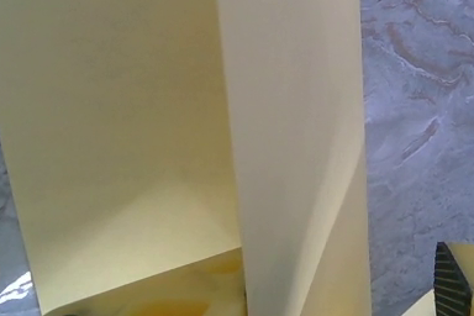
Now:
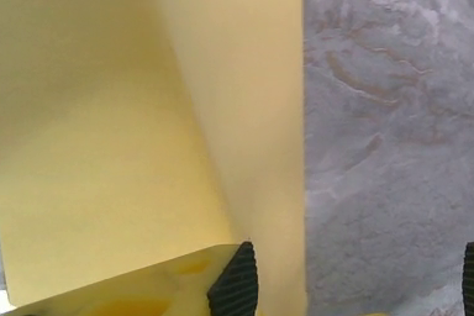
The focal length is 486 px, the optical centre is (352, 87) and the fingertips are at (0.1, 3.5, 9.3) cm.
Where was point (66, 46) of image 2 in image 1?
[93, 10]
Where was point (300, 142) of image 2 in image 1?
[359, 128]
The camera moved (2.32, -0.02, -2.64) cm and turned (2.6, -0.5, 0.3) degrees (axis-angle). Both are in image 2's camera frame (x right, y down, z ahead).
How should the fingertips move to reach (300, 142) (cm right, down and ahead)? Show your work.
Match in image 1: (359, 128)
Lens distortion: small
Without the rotation = (359, 128) rotated by (-2.6, 0.5, -0.3) degrees = (364, 150)
Disparity in x = 364 - 300 = 64 px
Pixels from centre = 364 - 352 = 12 px
Depth = (focal length * move right - pixels from centre * move ahead) / disparity = (486 * 2.32 - 12 * (-2.64)) / 64 = (1127.52 - (-31.68)) / 64 = 1159.2 / 64 = 18.1 cm
Right of the camera = (x - centre x) * depth / focal length = (300 - 352) * 18.1 / 486 = -1.9 cm
Down from the camera = (y - centre y) * depth / focal length = (142 - 87) * 18.1 / 486 = 2.0 cm
Offset = (right, down, depth) - fingertips = (-1.9, 2.0, 18.1) - (0.1, 3.5, 9.3) = (-2.0, -1.5, 8.8) cm
Would the fingertips close on that exact spot? no
